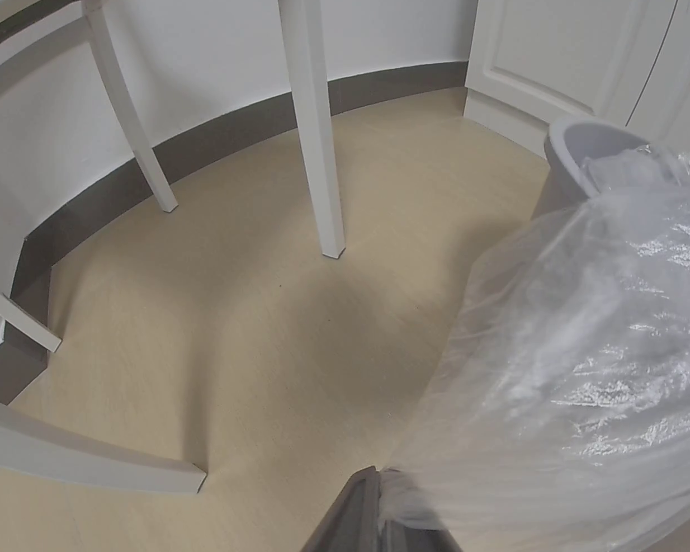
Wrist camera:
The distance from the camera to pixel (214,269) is 0.426 metres.
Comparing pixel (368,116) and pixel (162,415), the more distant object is pixel (368,116).
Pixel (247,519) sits 0.217 metres from the camera.
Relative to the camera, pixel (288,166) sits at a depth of 0.590 metres.
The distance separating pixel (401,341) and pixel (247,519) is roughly 0.256 metres.
